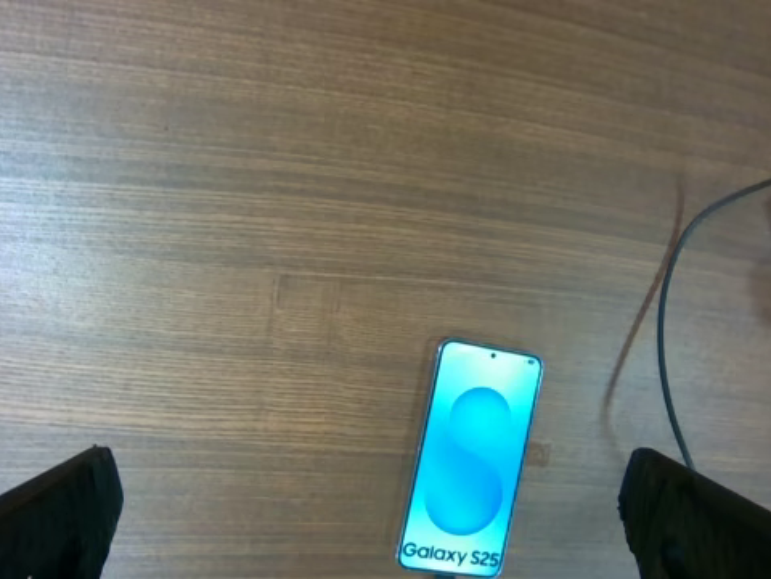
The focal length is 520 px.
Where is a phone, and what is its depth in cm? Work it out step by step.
Position in the image: (484, 375)
Edges: (419, 451), (520, 471)
Size in the image = sqrt((520 - 419)^2 + (471 - 451)^2) = 103 px
Actual size ≈ 6.8 cm
Distance = focal length * actual size / size in the image = 520 * 6.8 / 103 = 34.3 cm
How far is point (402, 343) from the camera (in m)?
0.327
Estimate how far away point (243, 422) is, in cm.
31.0
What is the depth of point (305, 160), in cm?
31.5
